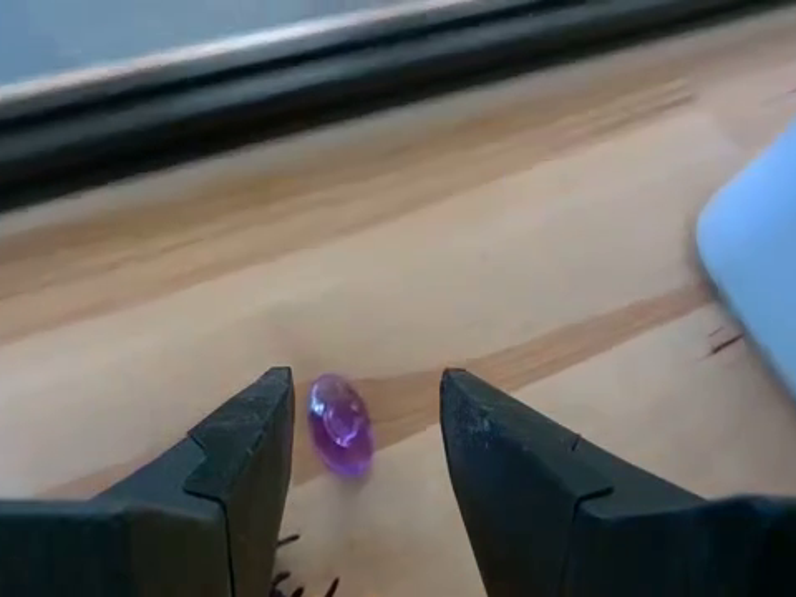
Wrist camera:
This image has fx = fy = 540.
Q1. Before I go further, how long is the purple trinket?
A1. about 2.6 centimetres

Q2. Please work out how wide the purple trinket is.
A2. about 1.5 centimetres

